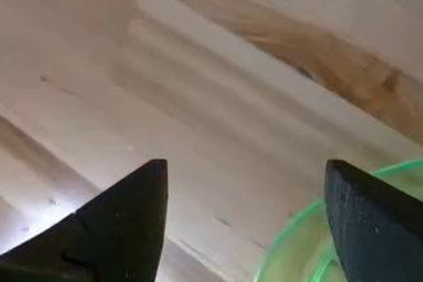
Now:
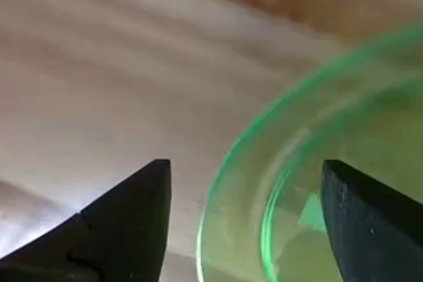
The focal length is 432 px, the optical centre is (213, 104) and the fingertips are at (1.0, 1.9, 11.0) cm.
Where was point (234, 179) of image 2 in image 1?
[299, 233]
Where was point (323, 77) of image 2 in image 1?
[399, 169]
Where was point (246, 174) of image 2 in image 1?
[310, 231]
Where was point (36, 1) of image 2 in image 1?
[163, 51]
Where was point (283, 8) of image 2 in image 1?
[371, 105]
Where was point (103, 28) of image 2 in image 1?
[211, 84]
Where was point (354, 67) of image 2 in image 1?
out of view
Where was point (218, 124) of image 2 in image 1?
[296, 184]
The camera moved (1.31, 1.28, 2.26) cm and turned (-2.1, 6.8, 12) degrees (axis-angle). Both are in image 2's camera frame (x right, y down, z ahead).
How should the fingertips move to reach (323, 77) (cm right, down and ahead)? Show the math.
Same point in image 1: (399, 169)
Lens distortion: small
Corrected for the turn = (399, 169) rotated by (2.1, -6.8, -12) degrees = (348, 118)
Parallax in y = 118 - 77 = 41 px
Pixels from centre = 118 - 104 = 14 px
Depth = (focal length · move down - pixels from centre · move ahead) / parallax = (432 · 1.28 - 14 · 2.26) / 41 = (552.96 - 31.64) / 41 = 521.32 / 41 = 12.7 cm
Right of the camera = (x - centre x) · depth / focal length = (323 - 213) · 12.7 / 432 = 3.2 cm
Down from the camera = (y - centre y) · depth / focal length = (77 - 104) · 12.7 / 432 = -0.8 cm
From the fingertips = (right, down, depth) - fingertips = (3.2, -0.8, 12.7) - (1.0, 1.9, 11.0) = (2.2, -2.7, 1.7) cm
Between the fingers? no
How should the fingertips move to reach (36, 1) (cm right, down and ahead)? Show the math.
Same point in image 1: (163, 51)
Lens distortion: small
Corrected for the turn = (163, 51) rotated by (2.1, -6.8, -12) degrees = (98, 51)
Parallax in x = 98 - 36 = 62 px
Pixels from centre = 98 - 213 = -115 px
Depth = (focal length · move right - pixels from centre · move ahead) / parallax = (432 · 1.31 - (-115) · 2.26) / 62 = (565.92 - (-259.9)) / 62 = 825.82 / 62 = 13.3 cm
Right of the camera = (x - centre x) · depth / focal length = (36 - 213) · 13.3 / 432 = -5.4 cm
Down from the camera = (y - centre y) · depth / focal length = (1 - 104) · 13.3 / 432 = -3.2 cm
From the fingertips = (right, down, depth) - fingertips = (-5.4, -3.2, 13.3) - (1.0, 1.9, 11.0) = (-6.4, -5.1, 2.3) cm
Between the fingers? no
